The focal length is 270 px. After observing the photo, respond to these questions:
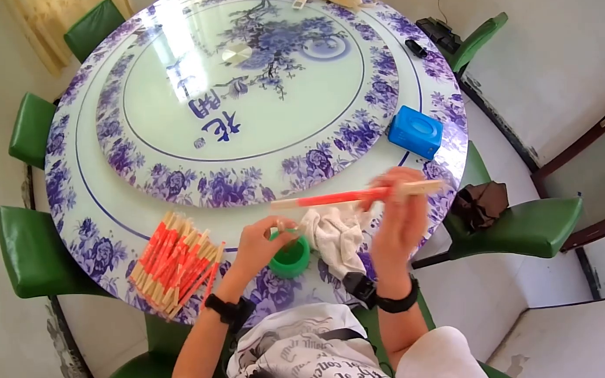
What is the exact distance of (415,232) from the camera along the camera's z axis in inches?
9.78

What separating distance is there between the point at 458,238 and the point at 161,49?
265.9cm

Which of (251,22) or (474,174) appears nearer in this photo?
(251,22)

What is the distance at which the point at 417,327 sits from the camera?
34.3cm

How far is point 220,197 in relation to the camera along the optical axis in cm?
65.5

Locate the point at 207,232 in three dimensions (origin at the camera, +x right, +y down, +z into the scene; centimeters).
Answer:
(-23.0, 10.4, 61.9)

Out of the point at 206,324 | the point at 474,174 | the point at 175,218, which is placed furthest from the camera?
the point at 474,174

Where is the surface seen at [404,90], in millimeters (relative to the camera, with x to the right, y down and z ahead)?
(353, -346, 843)

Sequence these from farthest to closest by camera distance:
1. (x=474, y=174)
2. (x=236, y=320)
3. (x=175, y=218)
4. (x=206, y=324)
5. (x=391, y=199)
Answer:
(x=474, y=174)
(x=175, y=218)
(x=236, y=320)
(x=206, y=324)
(x=391, y=199)

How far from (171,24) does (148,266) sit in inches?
88.95

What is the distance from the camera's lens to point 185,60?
81.13 inches

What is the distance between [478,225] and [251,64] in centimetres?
107.9

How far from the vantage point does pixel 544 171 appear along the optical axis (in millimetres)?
1472

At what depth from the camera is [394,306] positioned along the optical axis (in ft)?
1.032

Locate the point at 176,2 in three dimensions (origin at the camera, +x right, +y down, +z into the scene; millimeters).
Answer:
(-1048, -1616, 1698)

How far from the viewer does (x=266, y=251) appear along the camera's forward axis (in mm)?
446

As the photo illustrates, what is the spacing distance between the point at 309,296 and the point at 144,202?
19.80 inches

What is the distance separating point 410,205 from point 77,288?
36.19 inches

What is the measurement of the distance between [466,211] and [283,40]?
98.0 centimetres

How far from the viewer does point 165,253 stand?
587mm

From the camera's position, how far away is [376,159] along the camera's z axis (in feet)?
2.398

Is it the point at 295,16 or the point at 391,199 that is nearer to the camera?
the point at 391,199

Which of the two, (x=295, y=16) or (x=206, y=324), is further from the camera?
(x=295, y=16)
